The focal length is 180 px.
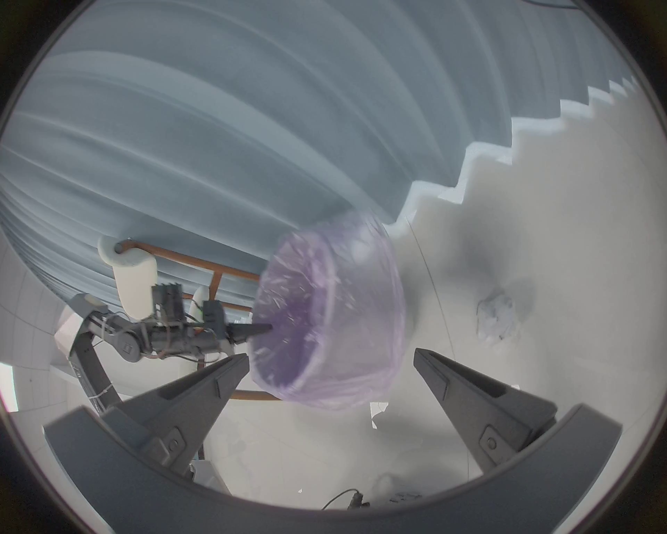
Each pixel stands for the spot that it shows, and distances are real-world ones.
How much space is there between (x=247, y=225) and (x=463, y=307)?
0.637 meters

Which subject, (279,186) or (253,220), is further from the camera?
(253,220)

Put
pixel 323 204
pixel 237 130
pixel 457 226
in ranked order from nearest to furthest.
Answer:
pixel 237 130
pixel 457 226
pixel 323 204

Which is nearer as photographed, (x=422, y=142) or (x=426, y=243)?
(x=422, y=142)

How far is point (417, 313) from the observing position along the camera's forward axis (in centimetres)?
41.1

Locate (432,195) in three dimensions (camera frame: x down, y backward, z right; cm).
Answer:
(-20.9, -45.7, 29.1)

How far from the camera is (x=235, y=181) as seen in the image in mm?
353

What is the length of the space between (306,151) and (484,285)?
46.5 cm

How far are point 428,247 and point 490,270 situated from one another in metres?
0.169

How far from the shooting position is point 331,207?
50.8 cm

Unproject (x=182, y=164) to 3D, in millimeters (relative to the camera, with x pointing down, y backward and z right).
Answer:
(-220, -278, -321)

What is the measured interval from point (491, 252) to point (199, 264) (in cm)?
79.3

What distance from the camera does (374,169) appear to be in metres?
0.388

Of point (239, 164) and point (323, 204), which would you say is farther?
point (323, 204)

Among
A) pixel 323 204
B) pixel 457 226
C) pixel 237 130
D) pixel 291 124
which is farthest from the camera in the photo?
pixel 323 204

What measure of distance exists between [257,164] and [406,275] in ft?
1.540

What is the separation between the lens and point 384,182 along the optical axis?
417mm

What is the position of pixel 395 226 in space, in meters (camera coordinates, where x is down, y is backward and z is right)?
(-0.128, -0.534, 0.198)

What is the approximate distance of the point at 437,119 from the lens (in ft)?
0.894

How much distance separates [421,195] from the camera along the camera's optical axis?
19.18 inches

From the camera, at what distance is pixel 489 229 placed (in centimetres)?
32.2

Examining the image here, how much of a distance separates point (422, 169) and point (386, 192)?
0.130 meters

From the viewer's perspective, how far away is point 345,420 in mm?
454
